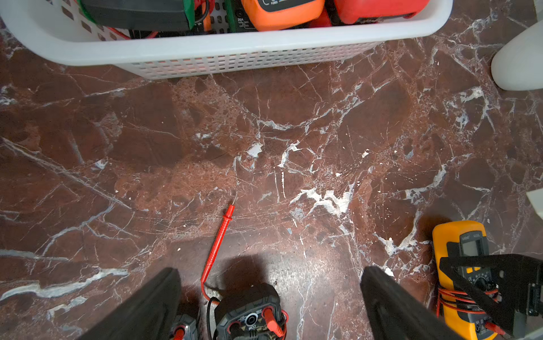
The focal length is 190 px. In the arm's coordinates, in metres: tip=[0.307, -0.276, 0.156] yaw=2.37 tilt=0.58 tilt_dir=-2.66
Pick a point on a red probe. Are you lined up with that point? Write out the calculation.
Red probe: pixel (227, 217)
Going straight down, the gripper lands at: (246, 222)
Offset right in the image ≈ -0.024 m
Offset up in the image ≈ 0.007 m
Image right, in the arm's axes = (cos(yaw), sin(yaw)) = (cos(2.37), sin(2.37)) = (-0.717, 0.697)
Image up, in the arm's axes = (-sin(yaw), cos(yaw)) = (-0.697, -0.717)
Move = offset right * image right + offset up * image up = -0.024 * (-0.717, 0.697) + 0.007 * (-0.697, -0.717) = (0.012, -0.022) m
New position = tip + move = (0.307, -0.276) + (0.012, -0.022) = (0.319, -0.298) m
Length of the move = sqrt(0.012^2 + (-0.022)^2) = 0.025 m
Lined up (within 0.02 m)? 0.025 >= 0.02, so no
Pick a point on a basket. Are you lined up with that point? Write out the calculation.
Basket: pixel (49, 25)
Going straight down, the gripper lands at: (246, 222)
Offset right in the image ≈ -0.139 m
Offset up in the image ≈ 0.141 m
Image right, in the arm's axes = (cos(yaw), sin(yaw)) = (cos(2.37), sin(2.37)) = (-0.717, 0.697)
Image up, in the arm's axes = (-sin(yaw), cos(yaw)) = (-0.697, -0.717)
Move = offset right * image right + offset up * image up = -0.139 * (-0.717, 0.697) + 0.141 * (-0.697, -0.717) = (0.001, -0.198) m
New position = tip + move = (0.307, -0.276) + (0.001, -0.198) = (0.308, -0.474) m
Length of the move = sqrt(0.001^2 + (-0.198)^2) = 0.198 m
Lined up (within 0.02 m)? 0.198 >= 0.02, so no
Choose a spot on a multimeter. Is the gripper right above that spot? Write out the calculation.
Multimeter: pixel (459, 237)
Going straight down, the gripper lands at: (246, 222)
Offset right in the image ≈ 0.273 m
Offset up in the image ≈ -0.021 m
Image right, in the arm's axes = (cos(yaw), sin(yaw)) = (cos(2.37), sin(2.37)) = (-0.717, 0.697)
Image up, in the arm's axes = (-sin(yaw), cos(yaw)) = (-0.697, -0.717)
Move = offset right * image right + offset up * image up = 0.273 * (-0.717, 0.697) + (-0.021) * (-0.697, -0.717) = (-0.181, 0.205) m
New position = tip + move = (0.307, -0.276) + (-0.181, 0.205) = (0.126, -0.071) m
Length of the move = sqrt((-0.181)^2 + 0.205^2) = 0.273 m
Lined up (within 0.02 m)? 0.273 >= 0.02, so no
